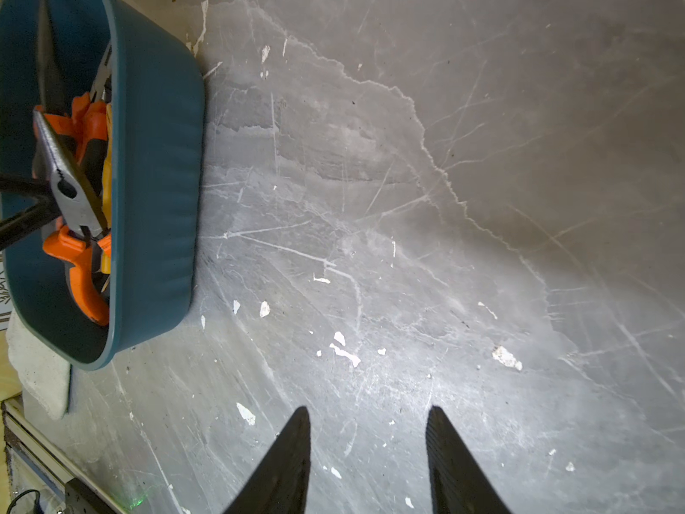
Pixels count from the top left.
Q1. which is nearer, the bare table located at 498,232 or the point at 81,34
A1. The bare table located at 498,232

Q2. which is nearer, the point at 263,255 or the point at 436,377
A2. The point at 436,377

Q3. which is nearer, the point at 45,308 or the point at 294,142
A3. The point at 294,142

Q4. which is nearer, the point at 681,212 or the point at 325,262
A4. The point at 681,212

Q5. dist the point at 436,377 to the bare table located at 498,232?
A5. 8.5 centimetres

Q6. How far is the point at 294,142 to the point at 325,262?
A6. 7.8 centimetres

